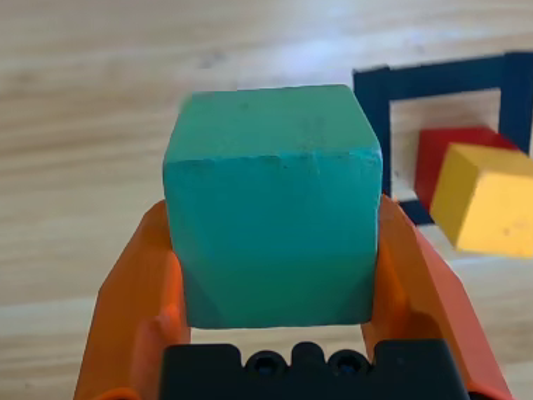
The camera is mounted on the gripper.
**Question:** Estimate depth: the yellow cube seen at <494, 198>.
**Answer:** That's 249 millimetres.

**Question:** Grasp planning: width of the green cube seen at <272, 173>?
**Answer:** Close to 39 millimetres.

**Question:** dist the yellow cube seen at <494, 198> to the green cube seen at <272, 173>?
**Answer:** Close to 185 millimetres.

